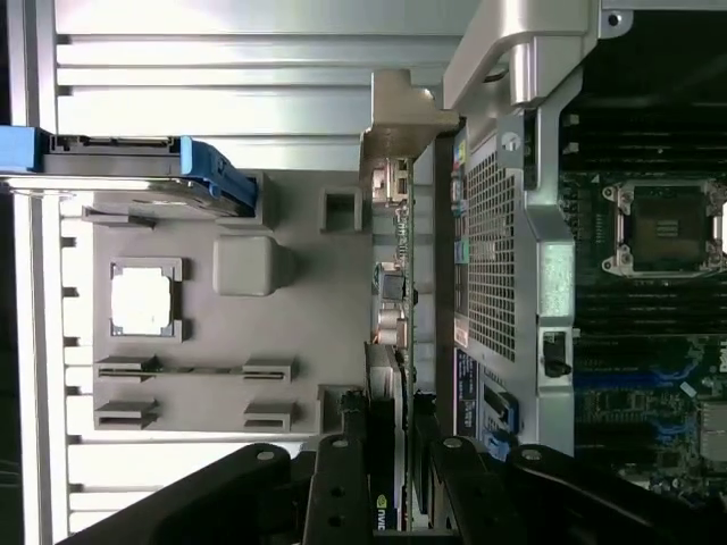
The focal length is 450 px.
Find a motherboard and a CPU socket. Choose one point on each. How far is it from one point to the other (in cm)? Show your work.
Motherboard: at (642, 175), depth ≈ 34.0 cm
CPU socket: at (667, 232), depth ≈ 34.1 cm
Gap in the image plane ≈ 4.8 cm
Depth gap = 34.1 - 34.0 = 0.1 cm
Total distance = √(gap in the image plane² + depth gap²) = √(4.8² + 0.1²) = 4.8 cm
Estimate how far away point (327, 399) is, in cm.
33.8
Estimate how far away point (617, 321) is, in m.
0.342
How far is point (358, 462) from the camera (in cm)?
9.8
